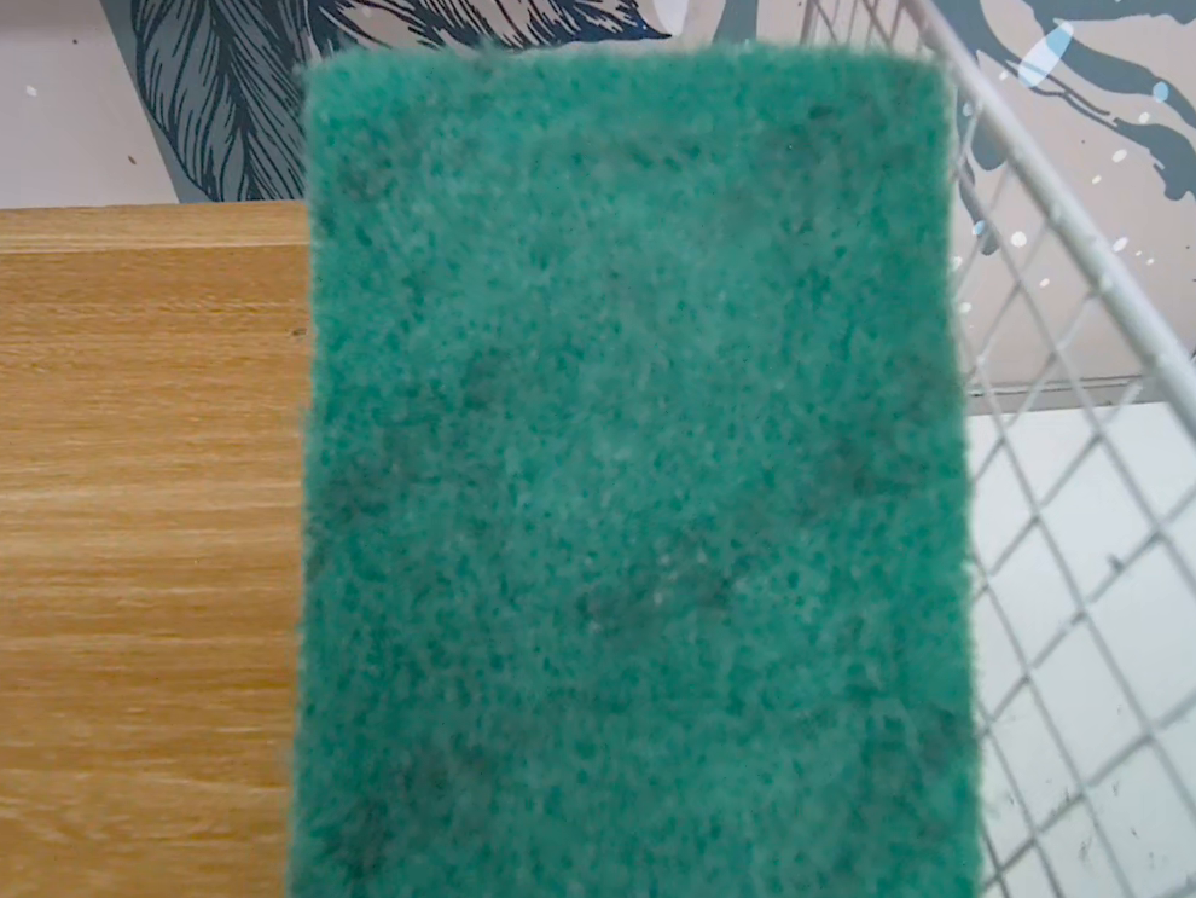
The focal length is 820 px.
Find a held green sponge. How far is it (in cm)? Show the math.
Pixel: (634, 536)
Endpoints: (301, 638), (969, 638)
Apparent size = 969 - 301 = 668 px
Physical size: about 6.5 cm
Distance = focal length * physical size / apparent size = 820 * 6.5 / 668 = 8.0 cm
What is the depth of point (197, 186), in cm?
41.7
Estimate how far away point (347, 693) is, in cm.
7.8
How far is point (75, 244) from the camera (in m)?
0.207
